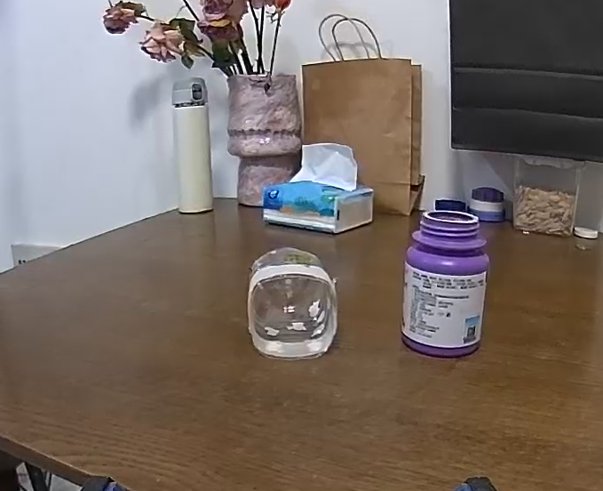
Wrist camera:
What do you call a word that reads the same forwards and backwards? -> It is called a palindrome.
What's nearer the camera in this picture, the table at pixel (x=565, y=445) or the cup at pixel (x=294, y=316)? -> the table
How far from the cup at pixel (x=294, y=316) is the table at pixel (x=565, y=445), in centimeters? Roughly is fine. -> approximately 20 cm
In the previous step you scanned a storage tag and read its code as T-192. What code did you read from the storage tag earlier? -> T-192
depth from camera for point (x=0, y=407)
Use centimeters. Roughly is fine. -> approximately 32 cm
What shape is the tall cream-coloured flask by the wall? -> It is a tall, slim cylinder.
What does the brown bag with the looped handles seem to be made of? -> It seems to be made of paper.
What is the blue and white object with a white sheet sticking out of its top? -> A pack of tissues
